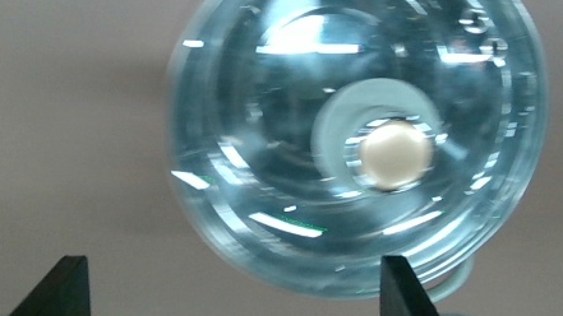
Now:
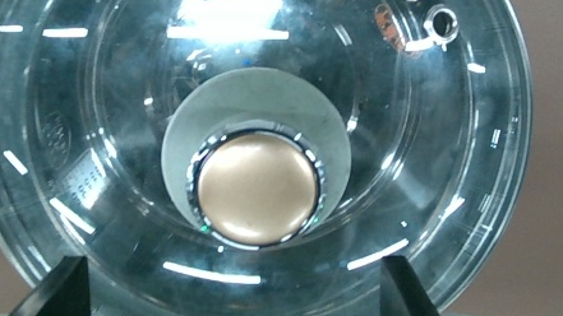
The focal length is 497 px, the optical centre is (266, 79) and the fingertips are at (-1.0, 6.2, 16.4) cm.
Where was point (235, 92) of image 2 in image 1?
[367, 94]
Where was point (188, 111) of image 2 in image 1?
[340, 107]
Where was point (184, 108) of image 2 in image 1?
[337, 105]
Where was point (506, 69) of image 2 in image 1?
[528, 64]
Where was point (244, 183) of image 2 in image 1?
[393, 152]
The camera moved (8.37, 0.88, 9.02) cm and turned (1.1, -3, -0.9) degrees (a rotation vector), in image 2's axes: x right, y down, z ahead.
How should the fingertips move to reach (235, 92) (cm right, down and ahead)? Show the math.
Same point in image 1: (367, 94)
Lens distortion: small
Without the rotation = (367, 94) rotated by (-1.1, 3, 0.9) degrees = (394, 106)
Shift in x = 394 - 235 = 159 px
Pixels from centre = 394 - 266 = 128 px
Depth = (focal length × move right - pixels from centre × move ahead) / shift = (497 × 8.37 - 128 × 9.02) / 159 = (4159.89 - 1154.56) / 159 = 3005.33 / 159 = 18.9 cm
Right of the camera = (x - centre x) × depth / focal length = (235 - 266) × 18.9 / 497 = -1.2 cm
Down from the camera = (y - centre y) × depth / focal length = (92 - 79) × 18.9 / 497 = 0.5 cm
Offset = (right, down, depth) - fingertips = (-1.2, 0.5, 18.9) - (-1.0, 6.2, 16.4) = (-0.2, -5.7, 2.5) cm
Between the fingers? no
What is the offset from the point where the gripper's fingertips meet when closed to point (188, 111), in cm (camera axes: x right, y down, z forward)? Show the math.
Same point in image 1: (340, 107)
Lens distortion: small
Without the rotation = (340, 107) rotated by (-1.1, 3, 0.9) degrees = (366, 118)
Shift in x = 366 - 188 = 178 px
Pixels from centre = 366 - 266 = 100 px
Depth = (focal length × move right - pixels from centre × move ahead) / shift = (497 × 8.37 - 100 × 9.02) / 178 = (4159.89 - 902) / 178 = 3257.89 / 178 = 18.3 cm
Right of the camera = (x - centre x) × depth / focal length = (188 - 266) × 18.3 / 497 = -2.9 cm
Down from the camera = (y - centre y) × depth / focal length = (111 - 79) × 18.3 / 497 = 1.2 cm
Offset = (right, down, depth) - fingertips = (-2.9, 1.2, 18.3) - (-1.0, 6.2, 16.4) = (-1.9, -5.0, 1.9) cm
Between the fingers? no
